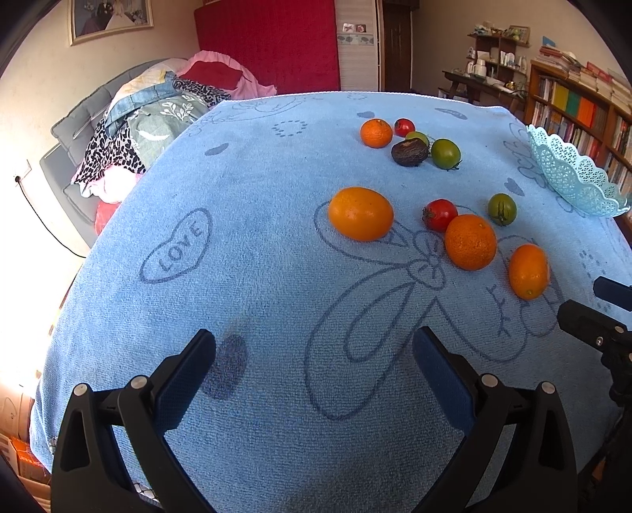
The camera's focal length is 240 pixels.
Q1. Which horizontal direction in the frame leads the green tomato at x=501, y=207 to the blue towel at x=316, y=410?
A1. left

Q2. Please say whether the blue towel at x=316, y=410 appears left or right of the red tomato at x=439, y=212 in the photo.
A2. left

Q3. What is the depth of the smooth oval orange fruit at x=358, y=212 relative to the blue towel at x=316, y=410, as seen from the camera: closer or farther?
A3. farther

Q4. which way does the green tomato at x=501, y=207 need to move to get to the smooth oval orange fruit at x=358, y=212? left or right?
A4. left

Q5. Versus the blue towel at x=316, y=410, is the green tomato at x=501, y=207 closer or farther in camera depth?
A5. farther

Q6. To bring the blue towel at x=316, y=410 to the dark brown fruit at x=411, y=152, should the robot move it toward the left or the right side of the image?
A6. right

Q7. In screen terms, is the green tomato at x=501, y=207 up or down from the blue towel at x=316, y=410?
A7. up

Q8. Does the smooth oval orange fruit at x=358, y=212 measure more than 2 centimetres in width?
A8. yep

